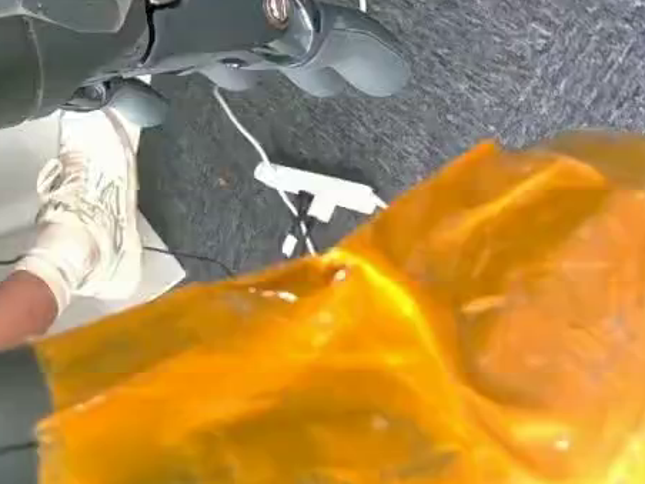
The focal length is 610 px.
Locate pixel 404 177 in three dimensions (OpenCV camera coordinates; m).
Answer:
(0.093, -0.076, 0.741)

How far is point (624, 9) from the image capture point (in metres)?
0.56

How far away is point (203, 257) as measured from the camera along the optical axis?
1082mm

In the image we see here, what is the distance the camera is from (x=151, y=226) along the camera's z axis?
3.928 ft

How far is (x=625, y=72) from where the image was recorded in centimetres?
56.8

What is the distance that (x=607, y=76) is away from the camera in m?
0.58

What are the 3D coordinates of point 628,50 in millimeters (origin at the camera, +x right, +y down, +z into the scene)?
(260, -165, 561)

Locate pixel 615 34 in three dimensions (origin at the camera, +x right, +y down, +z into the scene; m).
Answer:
(0.252, -0.180, 0.565)

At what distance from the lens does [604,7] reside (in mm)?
565

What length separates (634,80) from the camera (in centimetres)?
56.5

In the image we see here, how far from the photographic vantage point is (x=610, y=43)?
57.0 centimetres

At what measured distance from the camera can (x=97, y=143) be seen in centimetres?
71.6
